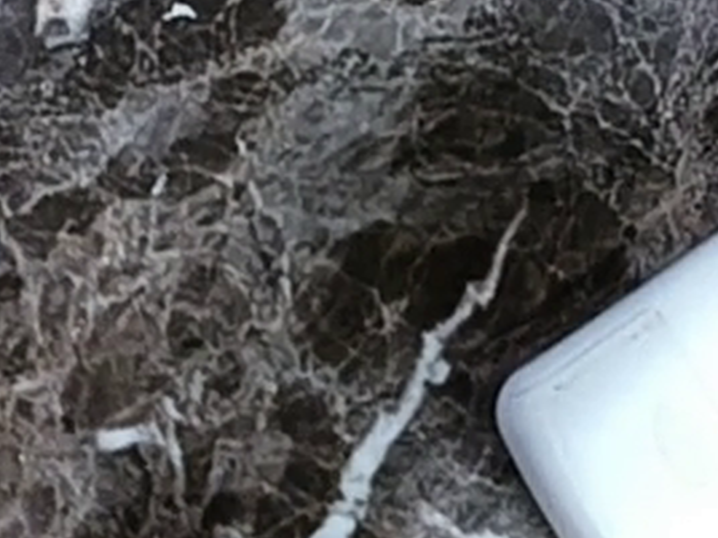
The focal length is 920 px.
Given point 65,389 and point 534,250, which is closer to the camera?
point 65,389

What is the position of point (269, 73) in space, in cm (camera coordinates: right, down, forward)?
(-1.8, -3.8, 17.5)

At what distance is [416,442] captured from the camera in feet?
0.549

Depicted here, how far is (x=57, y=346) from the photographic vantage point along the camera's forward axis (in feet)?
0.516

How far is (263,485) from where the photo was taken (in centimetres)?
16.0

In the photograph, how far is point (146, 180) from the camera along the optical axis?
166 mm

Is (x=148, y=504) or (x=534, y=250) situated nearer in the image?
(x=148, y=504)

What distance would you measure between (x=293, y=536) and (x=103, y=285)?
56mm

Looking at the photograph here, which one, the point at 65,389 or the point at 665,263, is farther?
the point at 665,263

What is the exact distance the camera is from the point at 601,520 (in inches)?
6.03

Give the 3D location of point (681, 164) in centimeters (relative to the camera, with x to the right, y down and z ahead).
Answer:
(7.0, -2.2, 19.1)

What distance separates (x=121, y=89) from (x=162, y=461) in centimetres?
6.9

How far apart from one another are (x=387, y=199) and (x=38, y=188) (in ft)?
0.215

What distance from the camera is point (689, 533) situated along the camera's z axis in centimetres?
15.6

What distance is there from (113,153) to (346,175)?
44 mm

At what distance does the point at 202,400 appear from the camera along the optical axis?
0.528 feet

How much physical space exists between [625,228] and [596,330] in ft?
0.105

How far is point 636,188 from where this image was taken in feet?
0.613

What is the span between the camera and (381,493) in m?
0.164

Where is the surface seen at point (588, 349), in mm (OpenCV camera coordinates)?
(40, 15, 160)

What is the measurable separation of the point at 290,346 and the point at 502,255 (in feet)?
0.148
